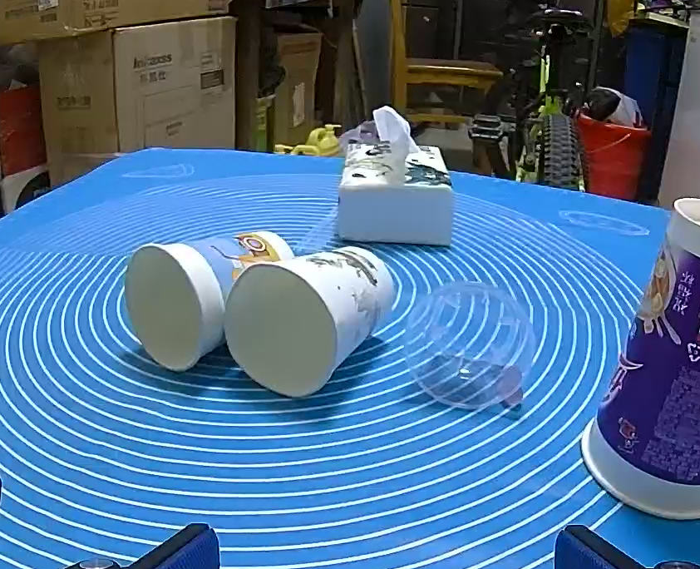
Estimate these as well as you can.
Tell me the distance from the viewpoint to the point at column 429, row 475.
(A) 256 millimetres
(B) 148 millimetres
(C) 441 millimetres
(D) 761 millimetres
(A) 256 millimetres

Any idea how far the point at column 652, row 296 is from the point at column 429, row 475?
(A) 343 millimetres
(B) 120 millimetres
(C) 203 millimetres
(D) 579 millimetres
(B) 120 millimetres

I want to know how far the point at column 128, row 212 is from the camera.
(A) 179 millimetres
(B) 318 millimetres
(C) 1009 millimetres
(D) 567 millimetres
(D) 567 millimetres

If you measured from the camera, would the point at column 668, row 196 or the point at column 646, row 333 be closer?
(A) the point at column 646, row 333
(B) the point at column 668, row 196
(A) the point at column 646, row 333

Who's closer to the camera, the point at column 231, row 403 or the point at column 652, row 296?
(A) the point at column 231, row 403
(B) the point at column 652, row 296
(B) the point at column 652, row 296

